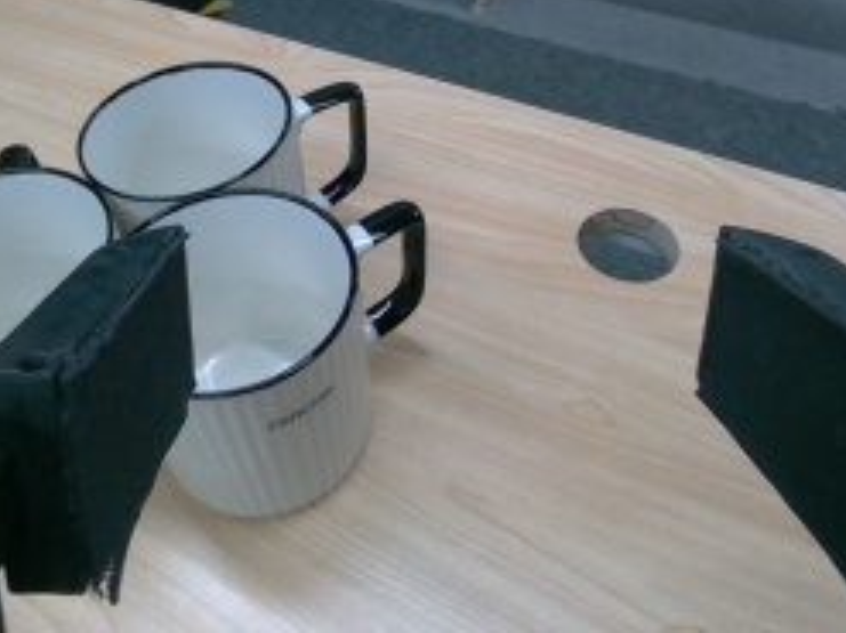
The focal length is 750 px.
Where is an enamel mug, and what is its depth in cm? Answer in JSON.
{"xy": [285, 326], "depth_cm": 30.3}
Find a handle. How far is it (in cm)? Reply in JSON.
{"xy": [395, 217], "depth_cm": 27.8}
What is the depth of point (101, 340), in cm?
7.0
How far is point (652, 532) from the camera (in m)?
0.275
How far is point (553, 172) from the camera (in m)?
0.409
